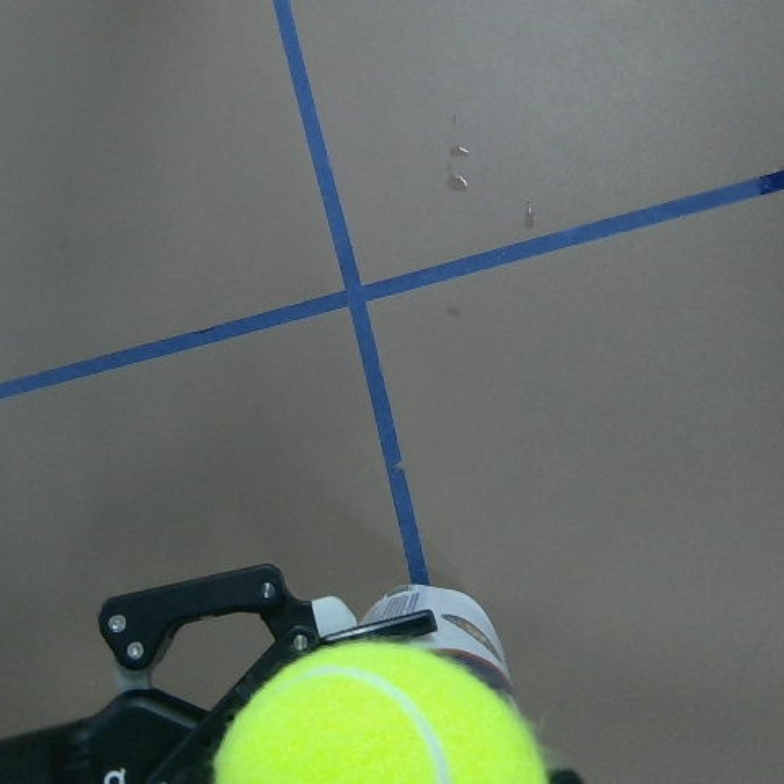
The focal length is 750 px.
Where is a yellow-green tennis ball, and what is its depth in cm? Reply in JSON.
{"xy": [361, 711], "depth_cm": 15.9}
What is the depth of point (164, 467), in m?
0.457
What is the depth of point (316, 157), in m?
0.464
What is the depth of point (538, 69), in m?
0.444
